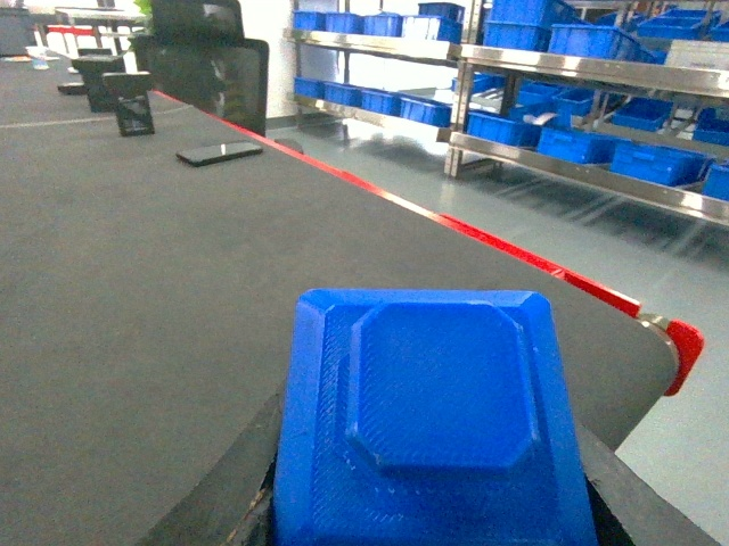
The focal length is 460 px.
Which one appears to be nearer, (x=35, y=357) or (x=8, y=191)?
(x=35, y=357)

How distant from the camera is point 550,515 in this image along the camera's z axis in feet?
0.204

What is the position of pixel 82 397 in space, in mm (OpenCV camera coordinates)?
(-236, 91, 367)

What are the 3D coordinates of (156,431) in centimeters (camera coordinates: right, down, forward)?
(-16.4, 11.1, 34.3)

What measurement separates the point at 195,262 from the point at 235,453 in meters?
0.545

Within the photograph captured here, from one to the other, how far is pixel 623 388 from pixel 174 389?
0.402m

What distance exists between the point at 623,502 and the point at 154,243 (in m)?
0.650

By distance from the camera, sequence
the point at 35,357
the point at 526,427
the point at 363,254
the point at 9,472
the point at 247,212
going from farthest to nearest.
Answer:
the point at 247,212 → the point at 363,254 → the point at 35,357 → the point at 9,472 → the point at 526,427

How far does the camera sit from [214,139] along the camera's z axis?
1.079m

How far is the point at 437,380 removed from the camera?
0.224 ft

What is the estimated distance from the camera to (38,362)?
1.316 feet

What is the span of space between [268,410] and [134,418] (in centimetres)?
33.0

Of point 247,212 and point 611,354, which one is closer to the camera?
point 611,354

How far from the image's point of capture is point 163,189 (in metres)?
0.798

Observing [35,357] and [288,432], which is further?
[35,357]

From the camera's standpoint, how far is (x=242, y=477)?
0.066 meters

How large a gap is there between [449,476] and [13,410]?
417mm

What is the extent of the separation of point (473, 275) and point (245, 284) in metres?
0.277

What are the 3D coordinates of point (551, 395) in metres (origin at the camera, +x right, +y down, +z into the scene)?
(0.027, 0.017, 0.070)

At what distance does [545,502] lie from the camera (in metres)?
0.063

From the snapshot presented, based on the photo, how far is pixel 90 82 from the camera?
1247 millimetres

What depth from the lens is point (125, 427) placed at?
0.344 meters

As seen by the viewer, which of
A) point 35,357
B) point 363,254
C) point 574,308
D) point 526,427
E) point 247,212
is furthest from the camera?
point 247,212
